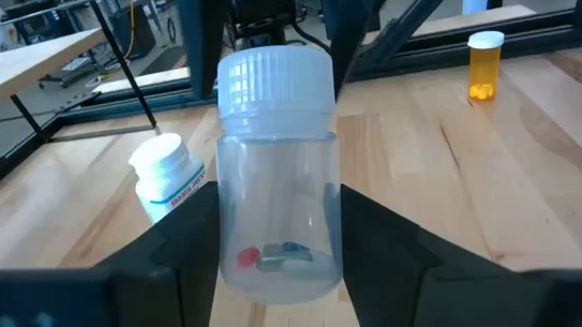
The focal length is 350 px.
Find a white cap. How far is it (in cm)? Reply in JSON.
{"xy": [489, 39], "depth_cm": 30.8}
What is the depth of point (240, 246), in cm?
8.6
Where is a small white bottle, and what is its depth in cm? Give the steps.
Position in the image: (169, 169)
Opposite edges: (137, 192), (188, 152)
Size in the image = √((188 − 137)² + (192 − 152)²) = 65 px
True size ≈ 4.6 cm
Depth = focal length × true size ÷ size in the image = 350 × 4.6 ÷ 65 = 24.8 cm
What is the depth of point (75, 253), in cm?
30.1
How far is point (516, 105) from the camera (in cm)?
31.3
